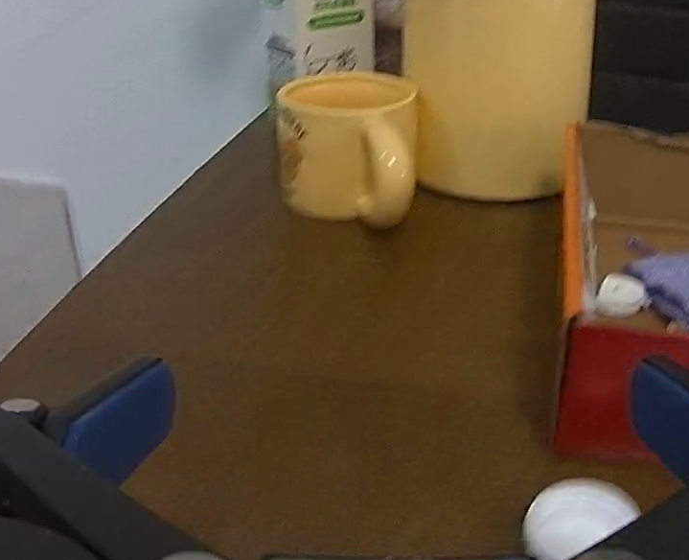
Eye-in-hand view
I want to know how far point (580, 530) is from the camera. roughly 23.1 cm
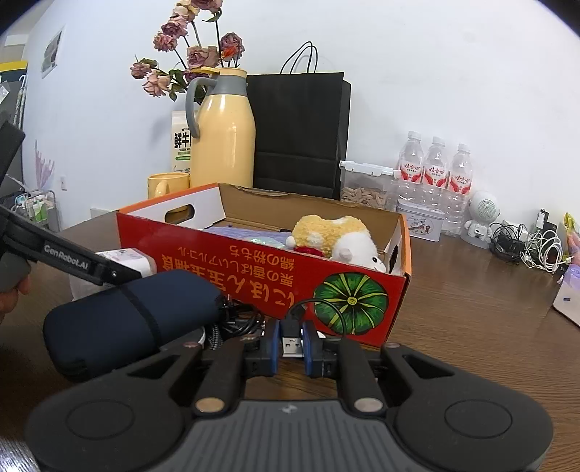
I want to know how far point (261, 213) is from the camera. roughly 46.2 cm
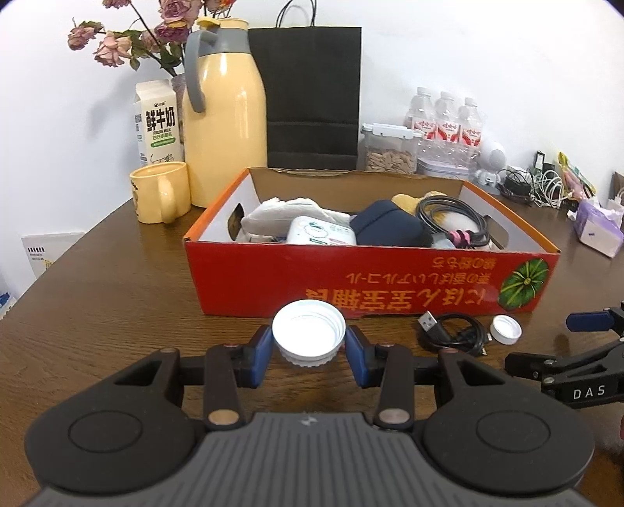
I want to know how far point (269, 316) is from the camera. roughly 23.0 cm
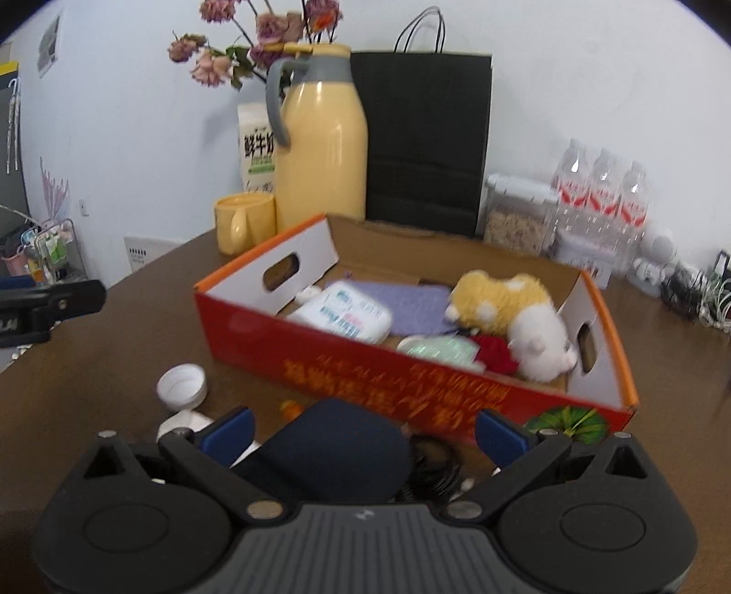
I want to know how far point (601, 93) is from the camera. roughly 38.3 cm
